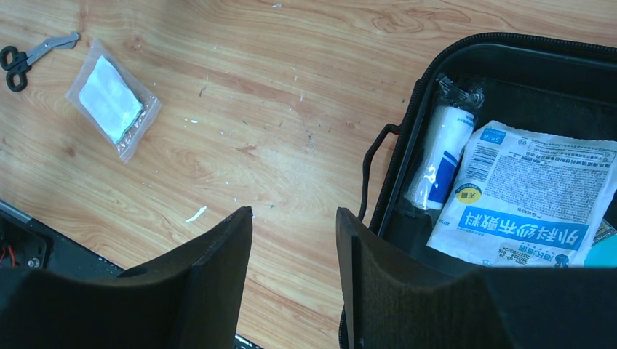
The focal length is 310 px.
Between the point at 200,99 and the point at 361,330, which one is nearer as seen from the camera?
the point at 361,330

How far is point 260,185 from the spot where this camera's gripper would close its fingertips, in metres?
0.189

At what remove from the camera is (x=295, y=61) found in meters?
0.313

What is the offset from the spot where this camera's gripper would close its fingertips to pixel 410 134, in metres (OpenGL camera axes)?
(0.075, 0.045, -0.057)

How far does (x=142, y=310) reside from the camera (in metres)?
0.051

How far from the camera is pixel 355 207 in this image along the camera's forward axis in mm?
304

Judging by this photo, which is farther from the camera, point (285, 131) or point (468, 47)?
point (285, 131)

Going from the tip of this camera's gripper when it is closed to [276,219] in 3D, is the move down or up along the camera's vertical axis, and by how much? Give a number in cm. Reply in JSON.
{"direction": "down", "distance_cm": 2.9}

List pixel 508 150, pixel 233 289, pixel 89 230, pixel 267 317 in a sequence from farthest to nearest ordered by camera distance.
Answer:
1. pixel 89 230
2. pixel 267 317
3. pixel 508 150
4. pixel 233 289

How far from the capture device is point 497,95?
10.07 inches

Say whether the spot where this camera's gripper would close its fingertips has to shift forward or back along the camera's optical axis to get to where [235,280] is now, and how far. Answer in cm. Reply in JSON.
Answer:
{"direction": "back", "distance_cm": 3.4}

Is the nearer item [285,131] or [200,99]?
[285,131]

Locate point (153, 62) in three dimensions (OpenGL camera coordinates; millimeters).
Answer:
(-179, 130, -364)

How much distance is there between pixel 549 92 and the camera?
244 mm

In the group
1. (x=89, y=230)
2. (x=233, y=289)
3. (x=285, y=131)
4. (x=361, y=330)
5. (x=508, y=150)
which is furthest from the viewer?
(x=89, y=230)

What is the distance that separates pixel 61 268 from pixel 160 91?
292 millimetres

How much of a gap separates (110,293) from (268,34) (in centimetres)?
31.8

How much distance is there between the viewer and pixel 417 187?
9.82 inches

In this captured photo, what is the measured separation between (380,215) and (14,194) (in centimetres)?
52.9

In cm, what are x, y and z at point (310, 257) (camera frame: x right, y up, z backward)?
(0.5, -8.7, -32.1)

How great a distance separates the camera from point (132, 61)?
37.3cm

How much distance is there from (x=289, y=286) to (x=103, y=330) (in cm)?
30.1

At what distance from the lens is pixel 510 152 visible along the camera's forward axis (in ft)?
0.761

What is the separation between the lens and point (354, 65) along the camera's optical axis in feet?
0.970

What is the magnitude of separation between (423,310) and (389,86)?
10.50 inches

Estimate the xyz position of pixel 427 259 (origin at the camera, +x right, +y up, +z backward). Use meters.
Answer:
(0.110, -0.079, -0.281)

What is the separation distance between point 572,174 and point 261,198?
25.9 cm
